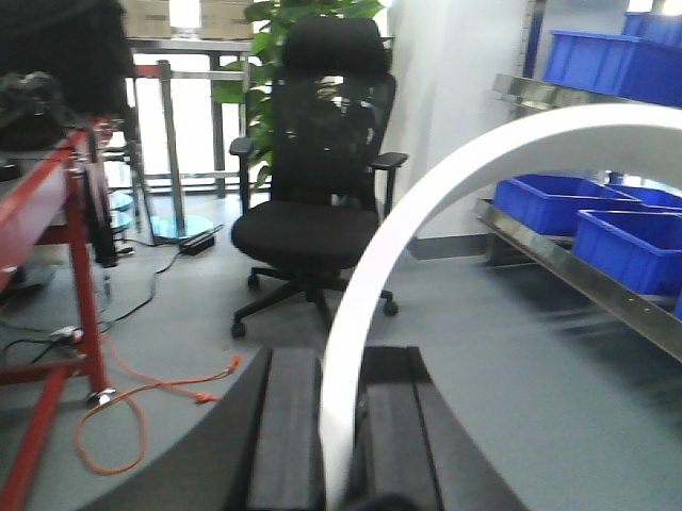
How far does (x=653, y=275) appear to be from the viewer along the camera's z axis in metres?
1.435

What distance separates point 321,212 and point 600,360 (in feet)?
3.690

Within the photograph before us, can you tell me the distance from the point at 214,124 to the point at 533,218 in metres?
1.929

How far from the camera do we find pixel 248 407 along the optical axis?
0.086 m

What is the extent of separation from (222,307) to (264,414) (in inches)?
82.50

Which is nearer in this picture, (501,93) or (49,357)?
(49,357)

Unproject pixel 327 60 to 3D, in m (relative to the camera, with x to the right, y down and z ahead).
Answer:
(0.003, -0.673, 2.039)

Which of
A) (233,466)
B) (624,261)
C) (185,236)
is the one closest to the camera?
(233,466)

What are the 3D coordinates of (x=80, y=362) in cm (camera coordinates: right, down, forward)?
(-73.2, 38.3, 157.6)

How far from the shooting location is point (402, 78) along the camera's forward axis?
2.536m

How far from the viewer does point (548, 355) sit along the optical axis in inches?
74.33

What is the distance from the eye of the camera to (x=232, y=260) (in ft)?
8.218

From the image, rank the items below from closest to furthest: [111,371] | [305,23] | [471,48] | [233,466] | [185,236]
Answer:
[233,466], [111,371], [305,23], [471,48], [185,236]

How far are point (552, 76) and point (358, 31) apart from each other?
0.719 metres

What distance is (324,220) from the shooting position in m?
1.893

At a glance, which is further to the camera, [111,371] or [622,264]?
[111,371]

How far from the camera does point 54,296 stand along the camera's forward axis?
212.7 cm

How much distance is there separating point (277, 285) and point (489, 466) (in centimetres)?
223.2

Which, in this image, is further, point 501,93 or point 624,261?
point 501,93

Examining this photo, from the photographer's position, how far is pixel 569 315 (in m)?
2.133

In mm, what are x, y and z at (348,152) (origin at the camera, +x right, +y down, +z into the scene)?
(90, -334, 2161)

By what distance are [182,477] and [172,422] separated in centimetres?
161.4

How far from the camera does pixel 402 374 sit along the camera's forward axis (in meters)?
0.092
